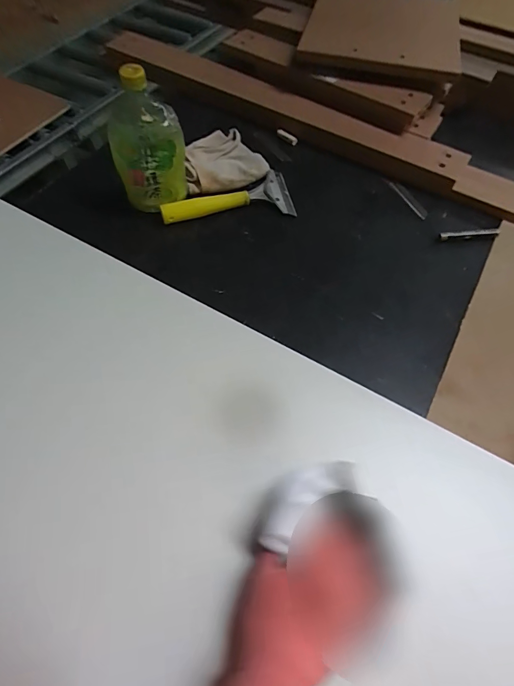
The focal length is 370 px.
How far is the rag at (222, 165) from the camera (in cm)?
63.0
